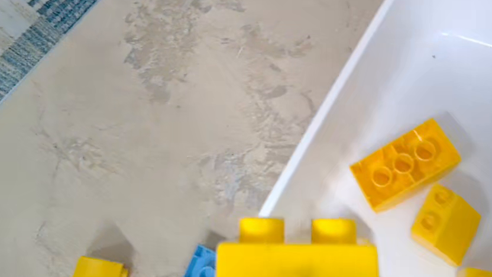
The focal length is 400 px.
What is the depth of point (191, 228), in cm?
30.0
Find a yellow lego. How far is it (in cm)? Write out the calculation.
Location: (417, 157)
Opposite edges: (362, 191), (449, 140)
Size in the image = √((449 − 362)² + (191 − 140)²) = 101 px
Physical size ≈ 6.4 cm
Distance = focal length × physical size ÷ size in the image = 400 × 6.4 ÷ 101 = 25.3 cm
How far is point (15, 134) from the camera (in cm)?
37.9
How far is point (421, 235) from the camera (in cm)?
23.2
